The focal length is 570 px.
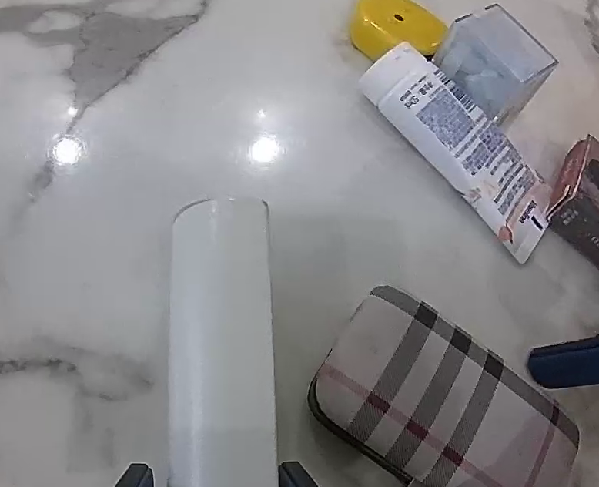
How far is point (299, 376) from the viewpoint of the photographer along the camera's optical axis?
0.669 feet

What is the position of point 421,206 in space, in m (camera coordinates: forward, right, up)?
(0.256, 0.055, 0.017)

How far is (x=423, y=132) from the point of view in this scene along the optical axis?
25.5 cm

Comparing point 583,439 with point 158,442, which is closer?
point 158,442

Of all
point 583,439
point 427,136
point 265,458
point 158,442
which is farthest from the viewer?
point 427,136

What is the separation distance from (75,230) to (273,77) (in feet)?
0.409

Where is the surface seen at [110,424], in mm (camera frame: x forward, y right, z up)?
(179, -63, -60)

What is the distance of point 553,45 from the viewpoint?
0.364 m

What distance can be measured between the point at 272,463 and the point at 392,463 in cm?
6.8

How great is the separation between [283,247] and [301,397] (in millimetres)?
61

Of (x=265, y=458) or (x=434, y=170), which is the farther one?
(x=434, y=170)

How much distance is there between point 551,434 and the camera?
193mm

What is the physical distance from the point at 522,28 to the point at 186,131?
18.6cm

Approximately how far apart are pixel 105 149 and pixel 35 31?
3.69 inches

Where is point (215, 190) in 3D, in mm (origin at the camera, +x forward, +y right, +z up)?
(235, -34, 22)

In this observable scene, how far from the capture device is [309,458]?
0.622 feet

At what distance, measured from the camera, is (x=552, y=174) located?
0.960ft

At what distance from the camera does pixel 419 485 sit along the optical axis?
178mm

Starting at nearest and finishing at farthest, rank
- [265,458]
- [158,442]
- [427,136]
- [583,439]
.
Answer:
[265,458] → [158,442] → [583,439] → [427,136]

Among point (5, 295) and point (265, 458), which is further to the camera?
point (5, 295)

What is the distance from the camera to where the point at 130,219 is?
0.721 feet

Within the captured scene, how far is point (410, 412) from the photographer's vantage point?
0.605 ft

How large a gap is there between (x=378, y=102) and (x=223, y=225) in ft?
0.456
